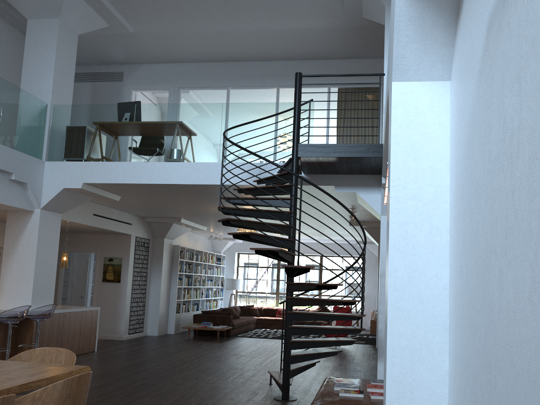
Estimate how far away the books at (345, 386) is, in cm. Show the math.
Edge pixels: (333, 386), (360, 386)
True size ~ 26.0 cm
Size in pixels = 360 - 333 = 27 px
Focal length ~ 520 px
Depth = focal length * true size / size in pixels = 520 * 26.0 / 27 = 500.7 cm
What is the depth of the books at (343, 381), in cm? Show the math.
Edge pixels: (333, 380), (353, 381)
True size ~ 21.7 cm
Size in pixels = sqrt((353 - 333)**2 + (381 - 380)**2) = 20 px
Depth = focal length * true size / size in pixels = 520 * 21.7 / 20 = 564.2 cm
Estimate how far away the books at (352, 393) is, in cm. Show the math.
Edge pixels: (339, 392), (363, 394)
True size ~ 22.8 cm
Size in pixels = sqrt((363 - 339)**2 + (394 - 392)**2) = 24 px
Depth = focal length * true size / size in pixels = 520 * 22.8 / 24 = 494.0 cm
